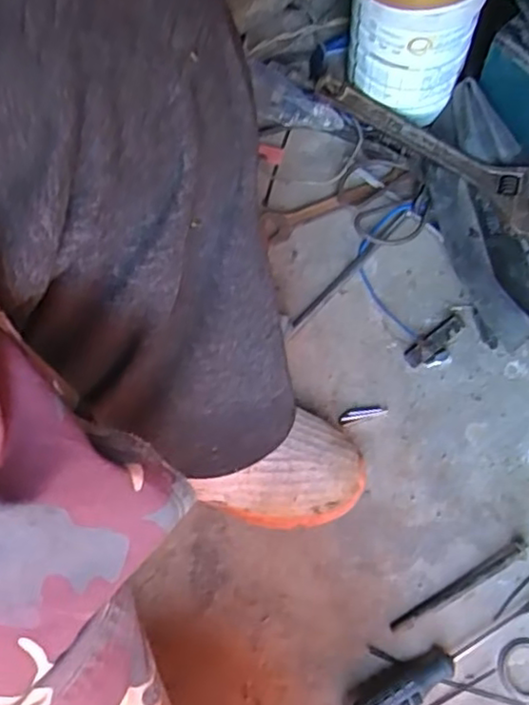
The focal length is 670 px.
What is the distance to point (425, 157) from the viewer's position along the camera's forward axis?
68.4 centimetres

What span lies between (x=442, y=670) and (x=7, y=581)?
0.422 m

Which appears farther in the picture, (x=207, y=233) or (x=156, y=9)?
(x=207, y=233)

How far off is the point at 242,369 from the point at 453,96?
1.476 ft

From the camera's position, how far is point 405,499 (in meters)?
0.602

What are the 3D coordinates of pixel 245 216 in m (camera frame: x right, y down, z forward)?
(-0.007, -0.059, 0.294)

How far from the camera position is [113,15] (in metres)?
0.185

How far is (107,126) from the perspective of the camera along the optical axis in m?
0.201

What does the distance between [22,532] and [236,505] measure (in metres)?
0.350

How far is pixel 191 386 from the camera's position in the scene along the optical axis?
40.4 cm

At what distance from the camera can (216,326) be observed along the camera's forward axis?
1.176 ft

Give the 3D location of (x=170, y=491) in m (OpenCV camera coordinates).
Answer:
(-0.036, 0.054, 0.265)

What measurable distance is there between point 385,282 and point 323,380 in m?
0.121

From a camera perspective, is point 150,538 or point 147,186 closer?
point 147,186

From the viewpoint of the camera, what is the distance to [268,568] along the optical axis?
23.32 inches

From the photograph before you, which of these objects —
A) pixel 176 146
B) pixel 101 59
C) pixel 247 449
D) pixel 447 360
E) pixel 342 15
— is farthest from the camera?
pixel 342 15

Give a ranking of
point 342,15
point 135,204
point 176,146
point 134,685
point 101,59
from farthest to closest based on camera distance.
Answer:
point 342,15 > point 134,685 > point 135,204 > point 176,146 > point 101,59

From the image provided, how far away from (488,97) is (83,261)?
1.807 ft

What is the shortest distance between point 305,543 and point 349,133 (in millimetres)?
424

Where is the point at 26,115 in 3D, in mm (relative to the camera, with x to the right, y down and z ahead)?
(-64, -64, 189)

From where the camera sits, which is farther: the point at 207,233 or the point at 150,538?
the point at 207,233

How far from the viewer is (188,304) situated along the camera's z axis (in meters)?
0.363

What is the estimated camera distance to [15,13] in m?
0.174
